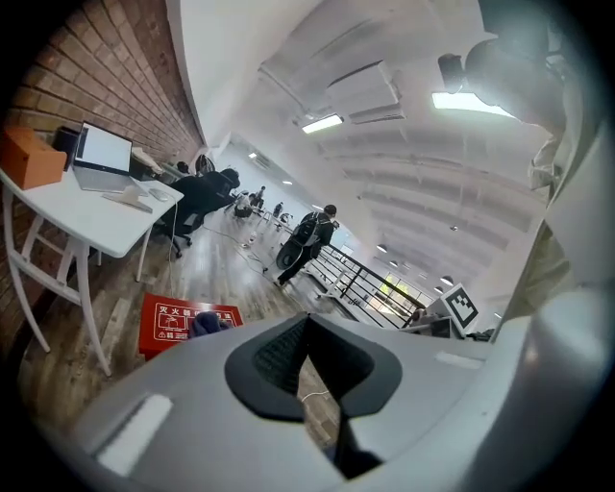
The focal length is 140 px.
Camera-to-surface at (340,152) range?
roughly 3.66 m
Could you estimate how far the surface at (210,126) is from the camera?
roughly 1.82 m
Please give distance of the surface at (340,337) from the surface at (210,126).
roughly 3.19 m
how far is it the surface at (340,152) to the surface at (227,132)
roughly 3.12 m
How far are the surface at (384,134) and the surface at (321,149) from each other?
roughly 2.14 m
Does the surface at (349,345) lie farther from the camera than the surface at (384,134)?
no
